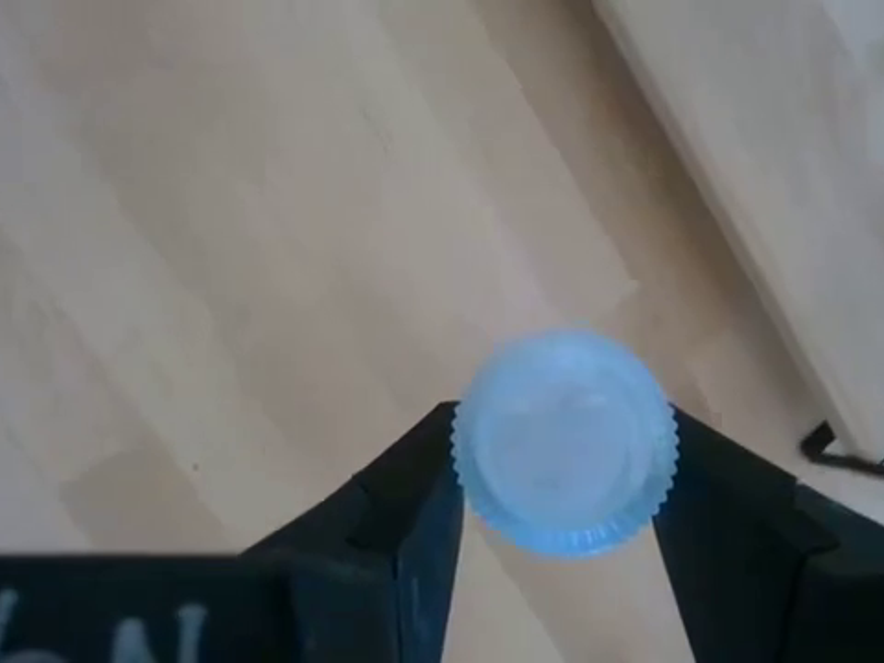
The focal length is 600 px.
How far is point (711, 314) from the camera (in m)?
0.33
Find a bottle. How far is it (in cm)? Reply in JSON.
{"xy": [564, 426], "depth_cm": 8.1}
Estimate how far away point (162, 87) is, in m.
0.27
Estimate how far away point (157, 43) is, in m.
0.27
